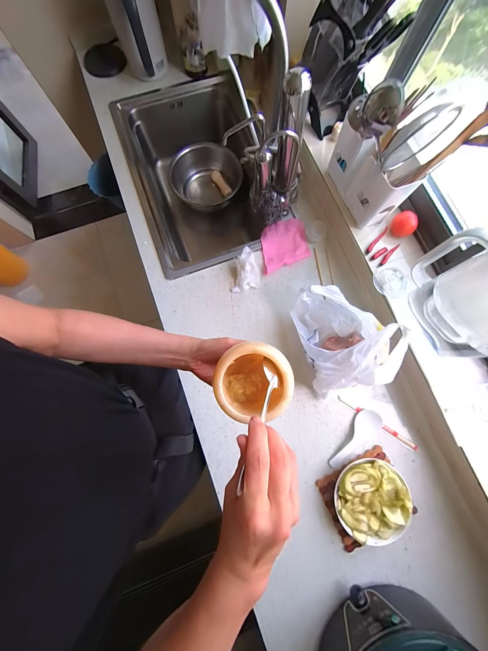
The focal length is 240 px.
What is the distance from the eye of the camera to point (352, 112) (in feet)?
1.517

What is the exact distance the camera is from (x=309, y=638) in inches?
21.59

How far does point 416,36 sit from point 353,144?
0.231m

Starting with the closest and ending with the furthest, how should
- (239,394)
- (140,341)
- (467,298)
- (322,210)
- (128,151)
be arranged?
(239,394), (140,341), (467,298), (322,210), (128,151)

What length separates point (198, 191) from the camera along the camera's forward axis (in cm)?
102.3

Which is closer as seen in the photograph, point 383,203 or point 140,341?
point 140,341

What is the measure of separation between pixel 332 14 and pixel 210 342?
2.557 feet

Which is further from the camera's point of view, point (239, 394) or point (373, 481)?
point (373, 481)

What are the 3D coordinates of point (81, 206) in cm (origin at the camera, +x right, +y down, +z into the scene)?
(-111.5, -81.9, 165.5)

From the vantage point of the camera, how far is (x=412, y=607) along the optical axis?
1.702 ft

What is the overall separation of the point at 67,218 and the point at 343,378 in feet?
6.508

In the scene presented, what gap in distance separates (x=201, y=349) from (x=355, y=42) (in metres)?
0.713

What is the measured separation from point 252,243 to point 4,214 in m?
1.613

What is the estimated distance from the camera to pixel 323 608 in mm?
552

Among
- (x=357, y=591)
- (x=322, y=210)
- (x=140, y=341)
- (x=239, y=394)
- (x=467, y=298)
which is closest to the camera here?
(x=239, y=394)

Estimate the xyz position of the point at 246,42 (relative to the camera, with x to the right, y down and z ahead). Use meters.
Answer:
(0.005, -0.557, 0.474)

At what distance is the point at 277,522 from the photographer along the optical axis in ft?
0.620

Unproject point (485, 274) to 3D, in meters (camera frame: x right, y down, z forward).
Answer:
(0.387, -0.082, 0.386)

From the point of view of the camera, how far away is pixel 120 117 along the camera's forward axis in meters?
0.812

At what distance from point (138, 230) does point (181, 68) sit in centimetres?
62.3

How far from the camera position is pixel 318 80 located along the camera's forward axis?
0.697 m

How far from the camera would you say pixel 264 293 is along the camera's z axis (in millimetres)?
700
